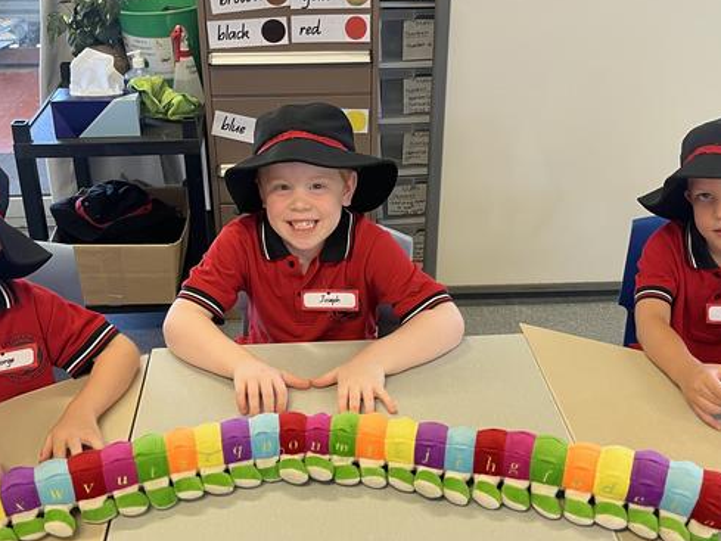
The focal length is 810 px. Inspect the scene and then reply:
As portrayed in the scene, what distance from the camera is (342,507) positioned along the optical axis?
38.5 inches

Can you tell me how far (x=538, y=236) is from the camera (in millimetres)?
2771

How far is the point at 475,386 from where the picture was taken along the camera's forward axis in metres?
1.21

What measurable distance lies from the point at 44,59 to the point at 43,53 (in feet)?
0.06

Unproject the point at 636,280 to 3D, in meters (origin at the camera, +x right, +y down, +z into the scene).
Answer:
(0.51, 0.02, 1.50)

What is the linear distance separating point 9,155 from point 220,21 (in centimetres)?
152

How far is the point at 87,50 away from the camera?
228 cm

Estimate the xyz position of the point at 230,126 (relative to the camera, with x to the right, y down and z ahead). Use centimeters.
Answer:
(-36, -41, 226)

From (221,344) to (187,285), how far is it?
18 centimetres

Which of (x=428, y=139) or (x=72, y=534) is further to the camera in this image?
(x=428, y=139)

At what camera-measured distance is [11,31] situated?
2950mm

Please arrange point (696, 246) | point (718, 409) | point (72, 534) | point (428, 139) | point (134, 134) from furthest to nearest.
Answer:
1. point (428, 139)
2. point (134, 134)
3. point (696, 246)
4. point (718, 409)
5. point (72, 534)

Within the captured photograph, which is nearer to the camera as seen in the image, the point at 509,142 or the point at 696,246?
the point at 696,246

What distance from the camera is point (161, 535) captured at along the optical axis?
933mm

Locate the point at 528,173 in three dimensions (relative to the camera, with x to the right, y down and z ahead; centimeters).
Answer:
(55, -32, 265)

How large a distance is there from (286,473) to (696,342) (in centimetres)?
88

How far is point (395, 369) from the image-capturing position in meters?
1.24

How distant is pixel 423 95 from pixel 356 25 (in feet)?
1.64

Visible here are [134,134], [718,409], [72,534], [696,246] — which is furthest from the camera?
[134,134]

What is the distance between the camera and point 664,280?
4.72 feet

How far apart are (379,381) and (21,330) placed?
57cm

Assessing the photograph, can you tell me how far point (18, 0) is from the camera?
2862mm

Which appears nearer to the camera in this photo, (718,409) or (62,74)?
(718,409)
